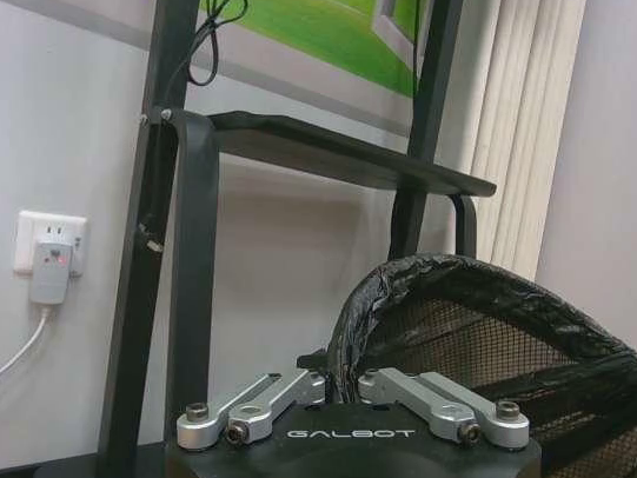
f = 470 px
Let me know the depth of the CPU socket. Can't see any CPU socket.
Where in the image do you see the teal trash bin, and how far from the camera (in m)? Teal trash bin not found.
Find the wall socket. Give the pixel, then the depth in m. 54,231, 0.635 metres
Which is the far one, the point at 565,239 or the point at 256,291? The point at 565,239.
Quick one: depth of the point at 18,88? About 0.595 metres.
